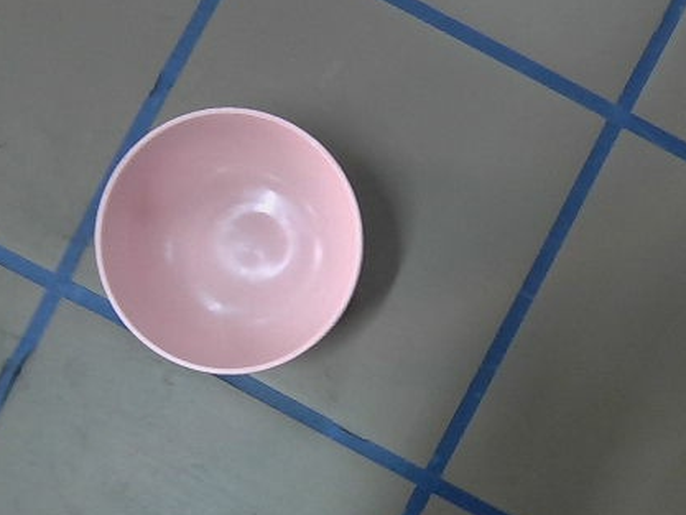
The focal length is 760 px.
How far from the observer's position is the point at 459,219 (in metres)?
0.46

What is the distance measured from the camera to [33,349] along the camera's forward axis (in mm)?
484

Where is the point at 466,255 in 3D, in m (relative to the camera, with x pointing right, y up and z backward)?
(0.075, 0.001, -0.460)

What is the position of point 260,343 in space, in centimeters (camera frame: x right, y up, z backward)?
(-4.8, -5.0, -44.9)

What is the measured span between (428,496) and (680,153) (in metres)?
0.26

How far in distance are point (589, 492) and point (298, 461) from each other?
176 mm

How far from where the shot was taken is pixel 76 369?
0.48 meters

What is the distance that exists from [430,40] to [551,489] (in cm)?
28.4

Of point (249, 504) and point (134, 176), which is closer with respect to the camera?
point (134, 176)

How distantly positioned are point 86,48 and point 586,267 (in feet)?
1.11

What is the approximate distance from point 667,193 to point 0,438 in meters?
0.43

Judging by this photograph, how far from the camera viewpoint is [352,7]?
19.01 inches

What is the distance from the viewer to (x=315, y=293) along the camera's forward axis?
46.0cm

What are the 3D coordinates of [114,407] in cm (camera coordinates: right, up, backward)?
(-13.9, -9.2, -47.5)

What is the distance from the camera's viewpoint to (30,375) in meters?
0.48

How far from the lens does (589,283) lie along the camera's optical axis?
450mm

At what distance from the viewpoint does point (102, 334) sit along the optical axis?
0.48m

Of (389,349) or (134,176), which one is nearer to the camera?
(134,176)

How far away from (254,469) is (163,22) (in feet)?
0.93

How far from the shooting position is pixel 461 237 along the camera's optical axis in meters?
0.46
